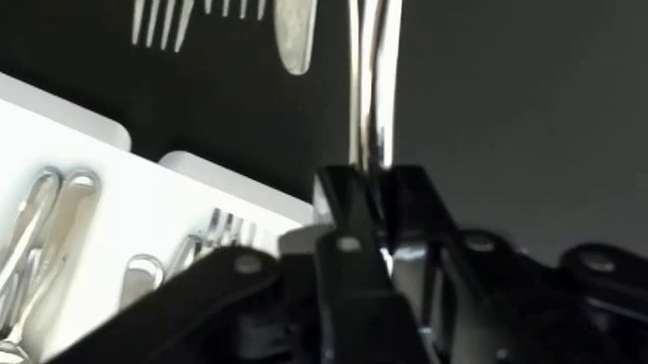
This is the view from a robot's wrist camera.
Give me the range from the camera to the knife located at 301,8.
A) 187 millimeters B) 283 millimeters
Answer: B)
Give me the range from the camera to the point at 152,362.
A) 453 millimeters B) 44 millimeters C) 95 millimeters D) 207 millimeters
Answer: C)
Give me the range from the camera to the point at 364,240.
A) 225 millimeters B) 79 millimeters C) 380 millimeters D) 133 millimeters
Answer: D)
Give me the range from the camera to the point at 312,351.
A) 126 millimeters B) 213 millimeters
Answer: A)
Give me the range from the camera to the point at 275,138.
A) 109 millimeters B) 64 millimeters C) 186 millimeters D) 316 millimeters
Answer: D)
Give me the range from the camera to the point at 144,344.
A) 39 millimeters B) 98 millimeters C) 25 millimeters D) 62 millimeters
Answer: B)
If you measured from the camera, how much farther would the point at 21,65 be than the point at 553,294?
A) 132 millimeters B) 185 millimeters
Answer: B)
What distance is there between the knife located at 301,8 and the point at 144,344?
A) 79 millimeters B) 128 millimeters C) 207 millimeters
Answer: C)
